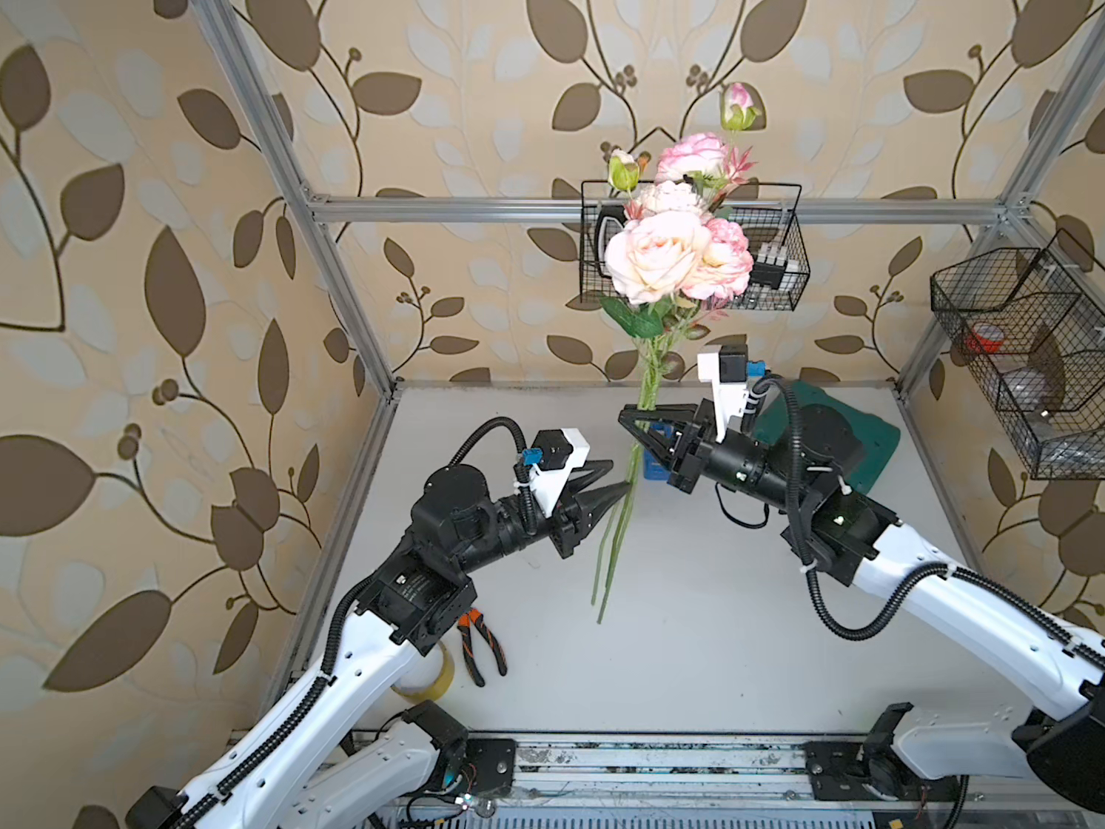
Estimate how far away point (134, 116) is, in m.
0.63
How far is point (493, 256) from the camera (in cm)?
102.3
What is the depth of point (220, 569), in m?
0.76
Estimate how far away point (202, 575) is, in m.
0.73
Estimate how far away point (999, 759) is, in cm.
51.3
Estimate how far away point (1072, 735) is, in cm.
40.4
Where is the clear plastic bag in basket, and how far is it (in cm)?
(1026, 389), 81.1 cm
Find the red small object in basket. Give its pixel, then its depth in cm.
(973, 340), 82.8 cm
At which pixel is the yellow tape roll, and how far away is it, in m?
(439, 687), 0.802 m
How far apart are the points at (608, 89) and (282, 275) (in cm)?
60.7
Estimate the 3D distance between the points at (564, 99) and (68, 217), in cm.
61.9
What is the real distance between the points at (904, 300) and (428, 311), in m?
0.96
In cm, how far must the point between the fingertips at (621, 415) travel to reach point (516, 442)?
12.2
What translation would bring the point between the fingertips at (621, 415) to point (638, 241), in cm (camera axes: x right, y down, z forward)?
1.1, -13.2, -15.2
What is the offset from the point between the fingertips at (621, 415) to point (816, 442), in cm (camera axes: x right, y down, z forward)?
16.9, 2.9, -11.0
